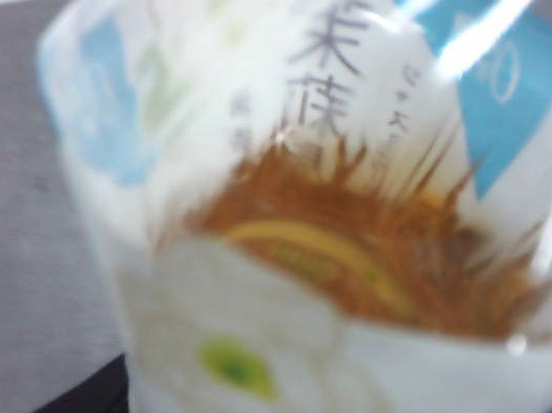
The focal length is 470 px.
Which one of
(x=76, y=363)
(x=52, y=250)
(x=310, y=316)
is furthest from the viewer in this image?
(x=52, y=250)

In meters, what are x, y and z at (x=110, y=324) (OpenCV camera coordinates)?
(-0.119, 0.085, 0.346)

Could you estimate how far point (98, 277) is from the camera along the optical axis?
36.7cm

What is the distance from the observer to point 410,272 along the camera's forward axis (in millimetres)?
222

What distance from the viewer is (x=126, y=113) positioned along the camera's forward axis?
0.248 meters

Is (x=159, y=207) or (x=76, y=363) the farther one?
(x=76, y=363)

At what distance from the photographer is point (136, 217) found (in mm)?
215

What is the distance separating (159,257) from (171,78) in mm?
111

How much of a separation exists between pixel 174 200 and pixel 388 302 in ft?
0.356

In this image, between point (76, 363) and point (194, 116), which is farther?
point (76, 363)

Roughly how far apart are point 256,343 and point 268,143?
0.458ft

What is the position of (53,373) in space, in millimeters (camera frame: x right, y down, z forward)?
(-151, 114, 329)

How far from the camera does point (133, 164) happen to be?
0.232 metres

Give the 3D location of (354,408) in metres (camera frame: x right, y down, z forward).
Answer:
(0.020, 0.051, 0.119)

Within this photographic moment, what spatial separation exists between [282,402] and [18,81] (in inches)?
19.98

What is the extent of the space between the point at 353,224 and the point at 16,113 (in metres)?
0.381

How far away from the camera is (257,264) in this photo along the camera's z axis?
201 millimetres

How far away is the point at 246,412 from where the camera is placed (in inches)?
3.09

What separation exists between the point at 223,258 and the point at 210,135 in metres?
0.081

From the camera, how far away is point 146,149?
0.784 ft

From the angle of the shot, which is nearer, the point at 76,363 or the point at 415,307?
the point at 415,307

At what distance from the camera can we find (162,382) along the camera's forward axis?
9.8 cm

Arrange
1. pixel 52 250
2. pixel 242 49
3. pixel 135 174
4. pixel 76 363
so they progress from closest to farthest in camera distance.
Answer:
pixel 135 174
pixel 242 49
pixel 76 363
pixel 52 250
